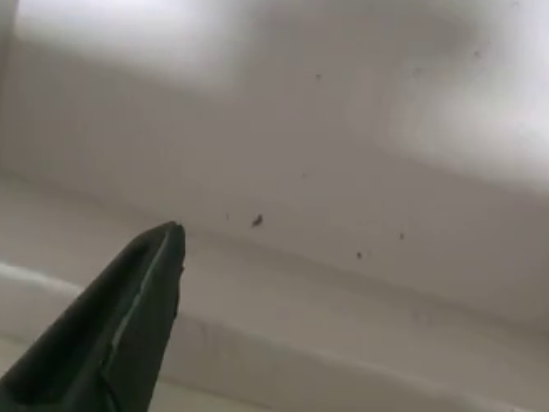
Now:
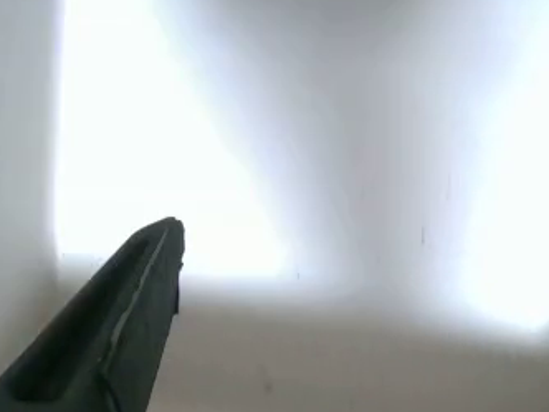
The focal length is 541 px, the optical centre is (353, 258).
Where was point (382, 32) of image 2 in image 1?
[383, 78]
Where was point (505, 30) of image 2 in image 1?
[518, 97]
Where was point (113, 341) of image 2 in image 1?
on the gripper
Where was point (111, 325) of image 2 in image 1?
on the gripper
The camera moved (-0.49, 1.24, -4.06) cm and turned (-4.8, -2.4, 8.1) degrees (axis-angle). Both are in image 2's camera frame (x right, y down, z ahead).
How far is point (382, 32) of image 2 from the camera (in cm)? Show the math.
Same point in image 1: (383, 78)
Lens distortion: small
Corrected for the turn = (383, 78) rotated by (4.8, 2.4, -8.1) degrees = (377, 22)
Disparity in y = 22 - 32 = -10 px
Pixels from centre = 22 - 258 = -236 px
Depth = (focal length * move down - pixels from centre * move ahead) / disparity = (541 * 1.24 - (-236) * (-4.06)) / (-10) = (670.84 - 958.16) / (-10) = -287.32 / (-10) = 28.7 cm
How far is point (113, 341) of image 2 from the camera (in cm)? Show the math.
Same point in image 1: it moves with the camera, so can't triangulate
Depth ≈ 8.7 cm
